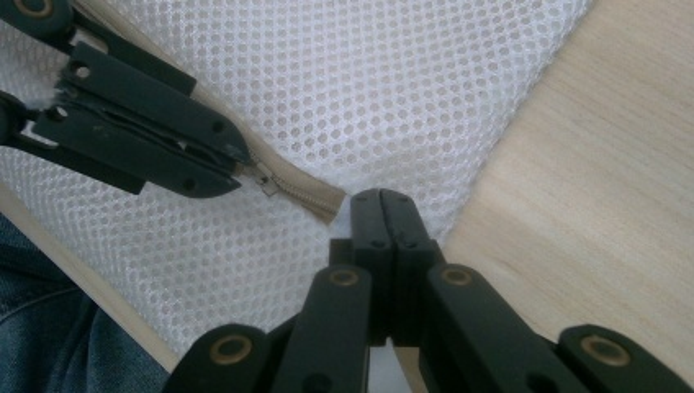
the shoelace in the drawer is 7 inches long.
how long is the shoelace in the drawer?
7 inches
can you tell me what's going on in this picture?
two dark grippers are at a white mesh item with a zipper on a pale wooden surface, with some blue denim at the lower left.
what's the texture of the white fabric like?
it's a mesh covered in lots of little holes.
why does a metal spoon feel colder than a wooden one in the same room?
metal conducts heat away from your hand faster than wood does.
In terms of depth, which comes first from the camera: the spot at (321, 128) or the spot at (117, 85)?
The spot at (117, 85).
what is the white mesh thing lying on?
a light wooden surface
